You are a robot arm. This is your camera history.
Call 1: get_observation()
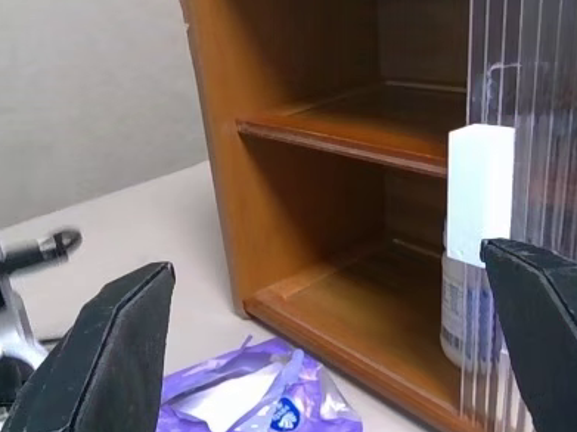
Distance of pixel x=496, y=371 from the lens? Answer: approx. 0.299 m
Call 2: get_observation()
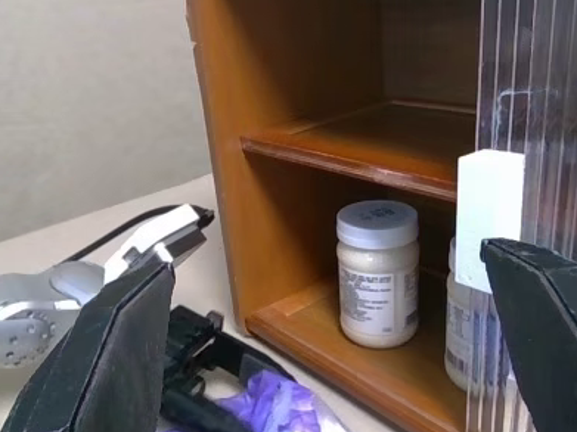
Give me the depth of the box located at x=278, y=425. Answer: approx. 0.298 m
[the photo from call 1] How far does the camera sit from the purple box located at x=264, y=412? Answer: approx. 0.272 m
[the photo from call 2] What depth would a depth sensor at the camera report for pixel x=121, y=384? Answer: approx. 0.079 m
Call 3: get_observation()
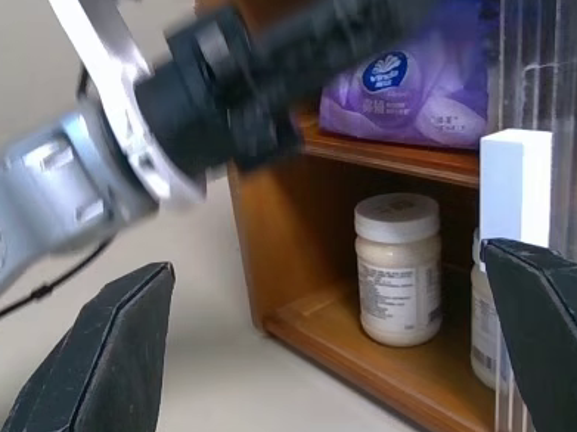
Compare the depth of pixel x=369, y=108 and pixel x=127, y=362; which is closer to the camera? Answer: pixel x=127, y=362
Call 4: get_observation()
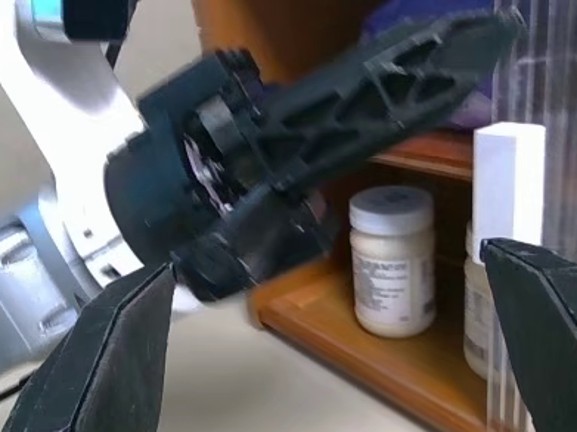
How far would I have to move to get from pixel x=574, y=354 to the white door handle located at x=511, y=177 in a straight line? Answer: approx. 0.193 m
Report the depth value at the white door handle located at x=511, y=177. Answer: approx. 0.256 m
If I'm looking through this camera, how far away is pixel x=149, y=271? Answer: approx. 0.100 m
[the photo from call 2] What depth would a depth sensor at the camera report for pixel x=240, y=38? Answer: approx. 0.384 m
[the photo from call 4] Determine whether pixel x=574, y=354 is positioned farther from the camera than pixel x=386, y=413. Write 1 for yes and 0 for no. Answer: 0
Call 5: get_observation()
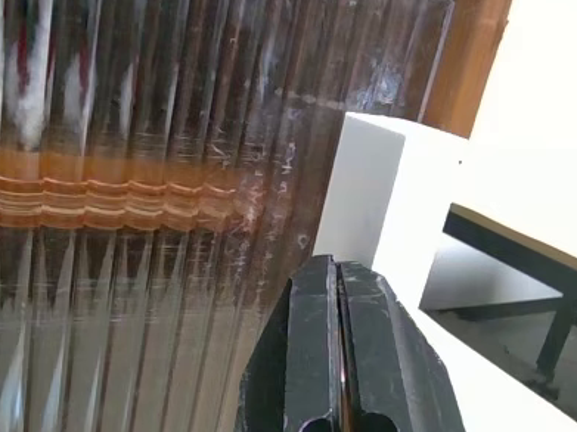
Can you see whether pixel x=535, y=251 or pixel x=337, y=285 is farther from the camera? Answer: pixel x=535, y=251
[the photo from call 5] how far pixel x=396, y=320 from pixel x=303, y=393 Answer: approx. 0.020 m
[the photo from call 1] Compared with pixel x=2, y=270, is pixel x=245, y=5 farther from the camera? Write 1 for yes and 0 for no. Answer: 1
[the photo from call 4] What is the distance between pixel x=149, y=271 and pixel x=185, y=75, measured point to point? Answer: approx. 0.077 m
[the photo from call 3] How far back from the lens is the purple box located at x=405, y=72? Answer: approx. 0.300 m
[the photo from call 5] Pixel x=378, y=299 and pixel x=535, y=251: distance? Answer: approx. 0.833 m
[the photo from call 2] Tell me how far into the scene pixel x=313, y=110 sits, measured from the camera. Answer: approx. 0.440 m
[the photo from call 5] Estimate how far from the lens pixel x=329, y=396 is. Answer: approx. 0.072 m
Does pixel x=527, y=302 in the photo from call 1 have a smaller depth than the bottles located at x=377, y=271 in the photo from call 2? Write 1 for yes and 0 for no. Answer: 1
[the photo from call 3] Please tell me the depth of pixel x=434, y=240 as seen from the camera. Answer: approx. 0.360 m
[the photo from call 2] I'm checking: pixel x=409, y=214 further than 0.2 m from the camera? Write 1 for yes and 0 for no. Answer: 1
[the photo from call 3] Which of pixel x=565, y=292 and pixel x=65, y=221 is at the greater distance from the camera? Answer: pixel x=65, y=221
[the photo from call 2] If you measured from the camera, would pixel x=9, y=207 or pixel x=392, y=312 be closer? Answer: pixel x=392, y=312
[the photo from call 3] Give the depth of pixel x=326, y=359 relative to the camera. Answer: approx. 0.395 m
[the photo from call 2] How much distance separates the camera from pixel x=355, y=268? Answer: approx. 0.371 m
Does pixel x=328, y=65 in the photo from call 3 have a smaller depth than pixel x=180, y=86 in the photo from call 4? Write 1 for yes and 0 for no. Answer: 0
